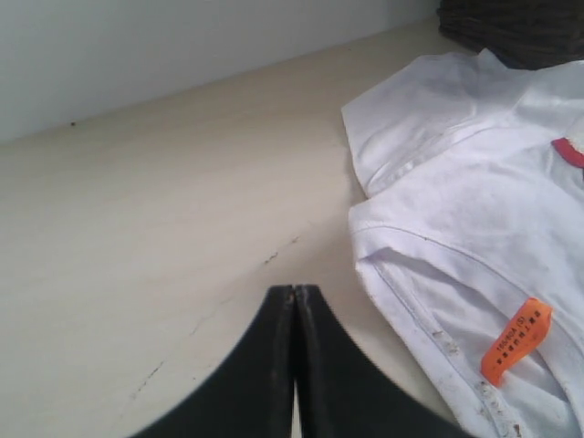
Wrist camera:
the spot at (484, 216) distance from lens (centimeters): 31.3
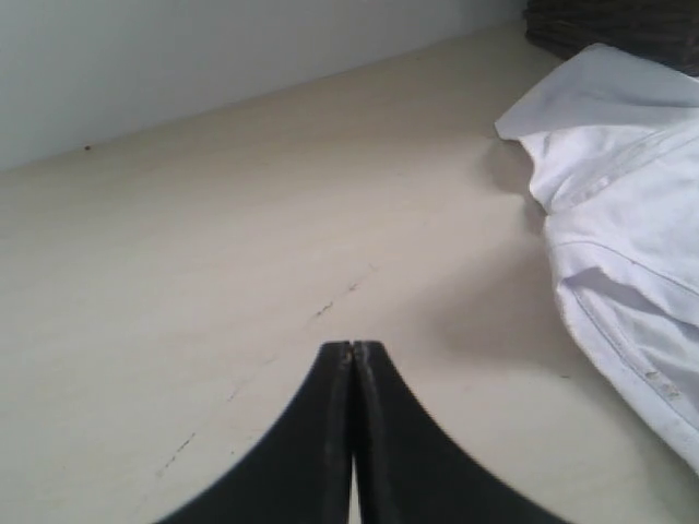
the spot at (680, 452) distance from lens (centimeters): 23.6
